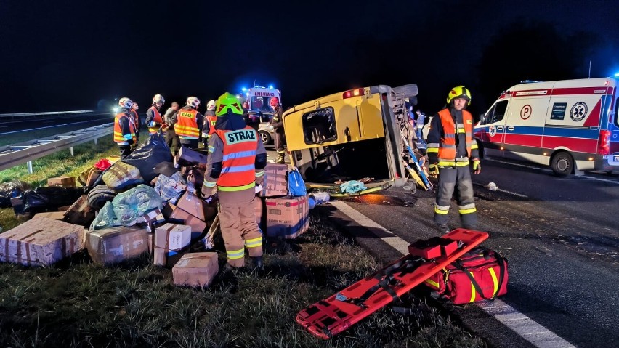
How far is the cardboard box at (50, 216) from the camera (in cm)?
498.4
